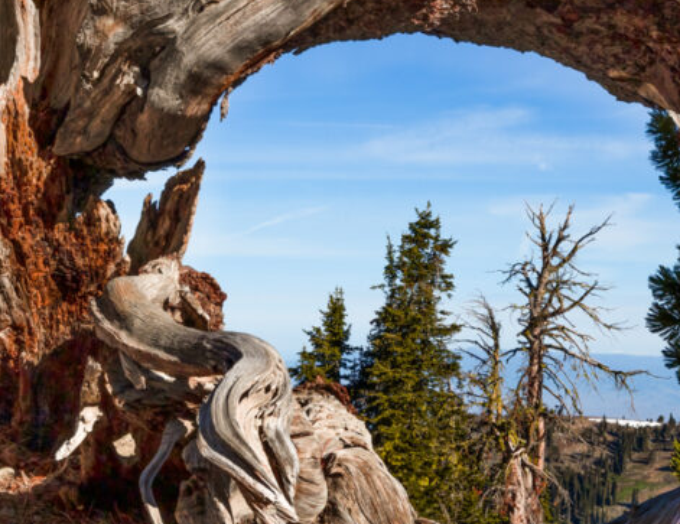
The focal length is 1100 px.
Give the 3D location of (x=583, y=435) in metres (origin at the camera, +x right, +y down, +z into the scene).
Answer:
(5.31, 3.77, 23.43)

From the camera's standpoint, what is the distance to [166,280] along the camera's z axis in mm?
5032

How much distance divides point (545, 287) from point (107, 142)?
585 inches

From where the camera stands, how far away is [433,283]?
25705mm

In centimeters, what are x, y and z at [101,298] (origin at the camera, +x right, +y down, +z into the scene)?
(-104, 16, 492)

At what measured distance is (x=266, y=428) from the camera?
4.04 metres

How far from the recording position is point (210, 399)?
403 centimetres

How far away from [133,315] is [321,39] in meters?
1.61

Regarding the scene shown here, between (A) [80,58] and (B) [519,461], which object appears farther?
(B) [519,461]

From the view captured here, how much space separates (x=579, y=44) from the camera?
5.38m

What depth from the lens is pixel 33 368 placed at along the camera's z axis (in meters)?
5.59

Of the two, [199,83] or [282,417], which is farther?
[199,83]

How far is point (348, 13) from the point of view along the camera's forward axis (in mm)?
5123

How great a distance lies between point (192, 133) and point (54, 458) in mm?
1601

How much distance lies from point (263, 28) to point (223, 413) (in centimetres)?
176

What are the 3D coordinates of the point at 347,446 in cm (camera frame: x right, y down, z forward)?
(3, 84, 495)

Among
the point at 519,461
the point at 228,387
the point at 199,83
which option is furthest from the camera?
the point at 519,461

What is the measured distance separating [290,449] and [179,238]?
165 centimetres

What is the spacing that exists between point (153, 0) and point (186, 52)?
28 centimetres

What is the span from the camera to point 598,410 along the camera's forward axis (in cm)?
2097

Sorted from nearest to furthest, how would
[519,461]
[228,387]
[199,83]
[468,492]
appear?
[228,387] → [199,83] → [519,461] → [468,492]

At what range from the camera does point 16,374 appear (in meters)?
5.61

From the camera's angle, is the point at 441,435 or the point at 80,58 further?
the point at 441,435
